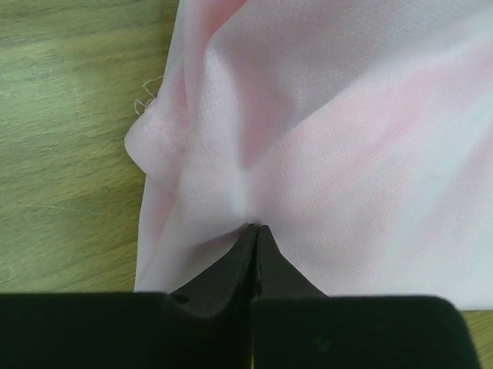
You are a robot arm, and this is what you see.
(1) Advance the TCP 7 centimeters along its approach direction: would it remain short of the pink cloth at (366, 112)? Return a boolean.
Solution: False
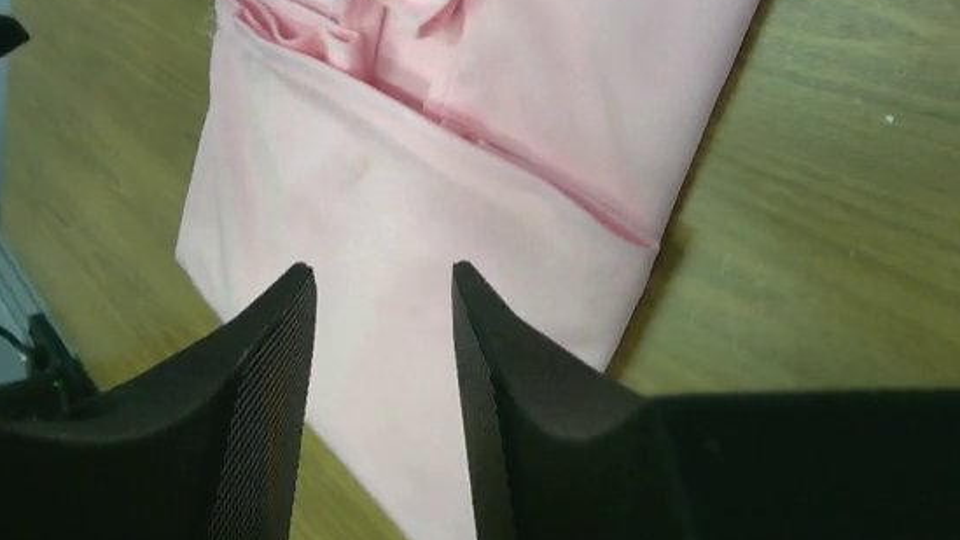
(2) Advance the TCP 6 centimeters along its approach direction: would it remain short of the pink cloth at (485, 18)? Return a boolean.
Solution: True
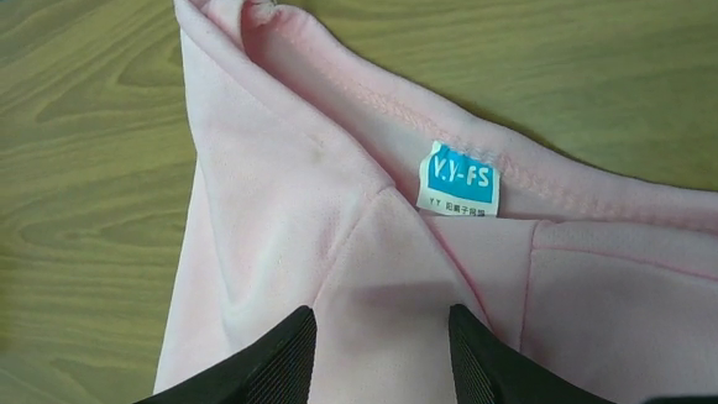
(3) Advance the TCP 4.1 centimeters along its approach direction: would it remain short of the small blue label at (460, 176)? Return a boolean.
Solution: False
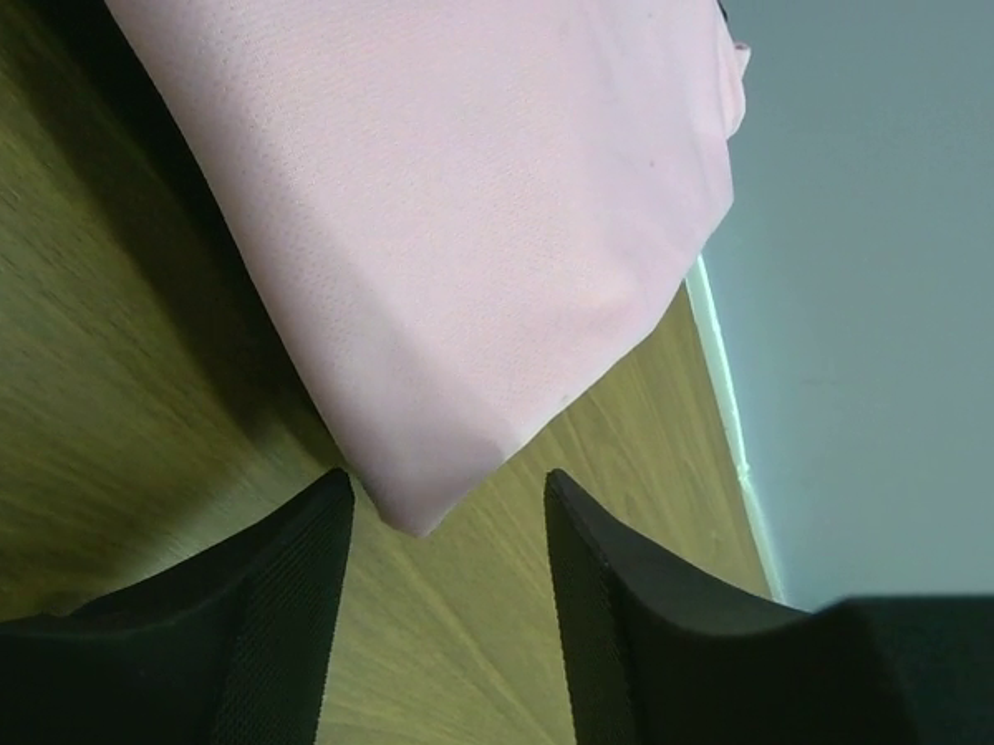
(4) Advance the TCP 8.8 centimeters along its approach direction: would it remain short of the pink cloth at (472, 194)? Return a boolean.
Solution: False
